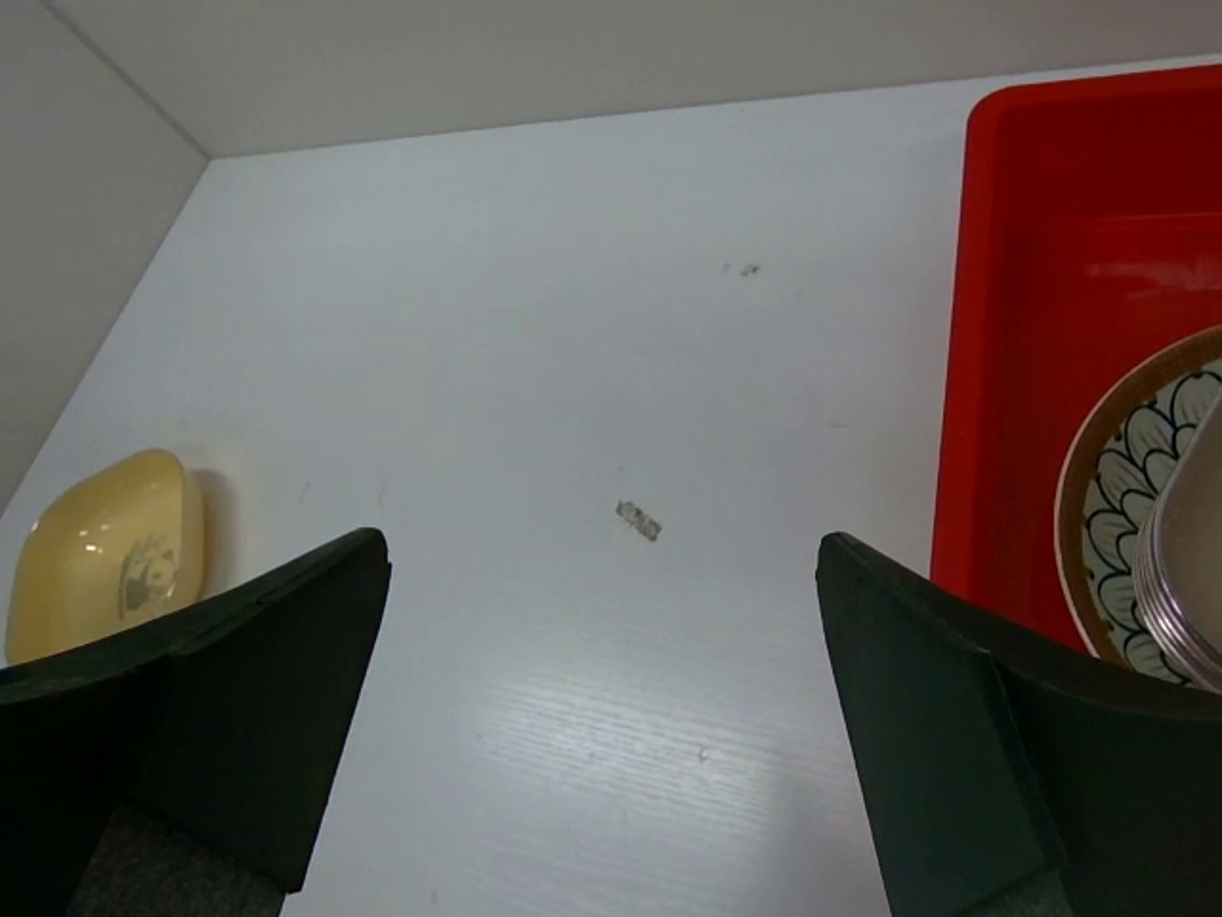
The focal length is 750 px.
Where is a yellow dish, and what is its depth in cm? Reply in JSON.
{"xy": [100, 551], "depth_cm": 51.0}
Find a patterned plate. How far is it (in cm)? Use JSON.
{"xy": [1127, 507], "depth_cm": 29.8}
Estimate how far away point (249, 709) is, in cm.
9.6
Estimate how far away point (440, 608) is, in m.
0.418
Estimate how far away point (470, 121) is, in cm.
60.1
